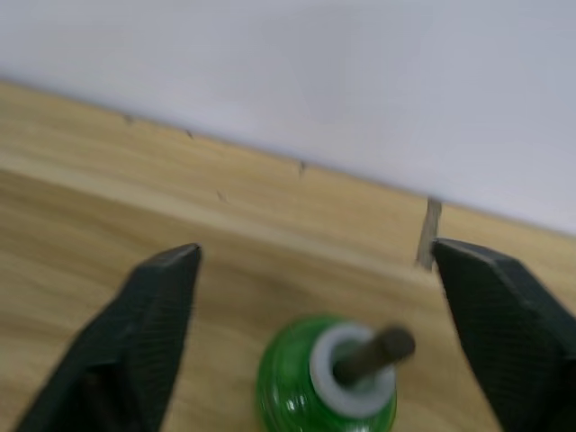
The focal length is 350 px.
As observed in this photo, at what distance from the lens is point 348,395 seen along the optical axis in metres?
0.09

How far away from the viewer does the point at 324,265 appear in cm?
16.6

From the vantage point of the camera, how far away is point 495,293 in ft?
0.24

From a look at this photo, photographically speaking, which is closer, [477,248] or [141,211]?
[477,248]

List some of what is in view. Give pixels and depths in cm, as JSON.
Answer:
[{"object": "green liquid bottle", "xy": [325, 384], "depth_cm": 9.5}]

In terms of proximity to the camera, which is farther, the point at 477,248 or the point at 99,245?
the point at 99,245

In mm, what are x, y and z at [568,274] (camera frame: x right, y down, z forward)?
(148, 28, 183)

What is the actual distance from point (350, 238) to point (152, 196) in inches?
4.00

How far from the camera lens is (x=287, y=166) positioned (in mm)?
199

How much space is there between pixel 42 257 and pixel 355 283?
13.7cm

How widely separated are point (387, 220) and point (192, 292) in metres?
0.13

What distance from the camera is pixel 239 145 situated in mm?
201

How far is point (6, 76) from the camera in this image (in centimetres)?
20.6

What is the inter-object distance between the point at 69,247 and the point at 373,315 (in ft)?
0.45

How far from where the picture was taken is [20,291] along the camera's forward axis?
0.454 ft

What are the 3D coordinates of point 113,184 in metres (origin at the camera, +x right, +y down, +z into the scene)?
(-0.088, -0.018, 0.176)

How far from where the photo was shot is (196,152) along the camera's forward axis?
0.641 ft
